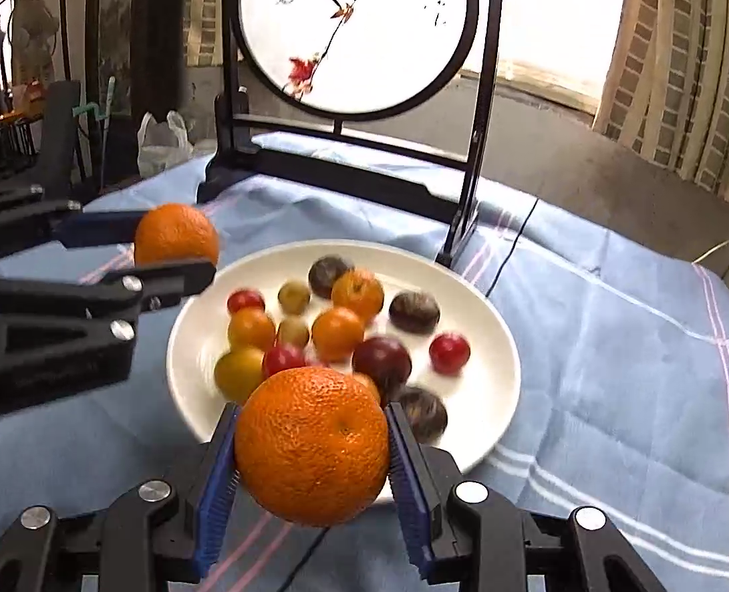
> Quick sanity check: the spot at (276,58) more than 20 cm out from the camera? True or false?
true
